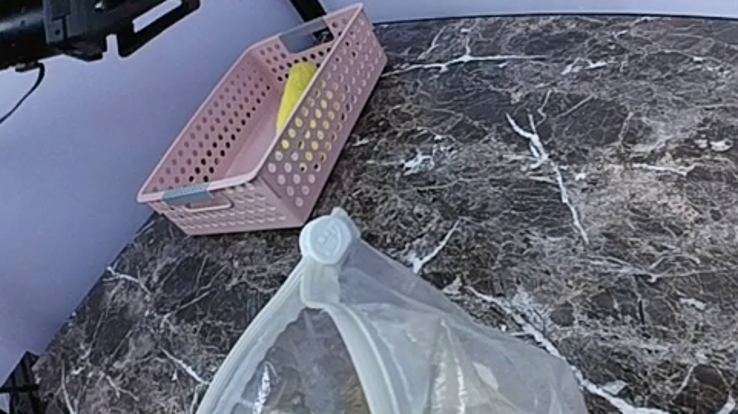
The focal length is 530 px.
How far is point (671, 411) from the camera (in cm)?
23.7
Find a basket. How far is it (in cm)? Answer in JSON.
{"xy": [218, 189], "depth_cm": 45.6}
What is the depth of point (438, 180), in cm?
44.9
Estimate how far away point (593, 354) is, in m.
0.282
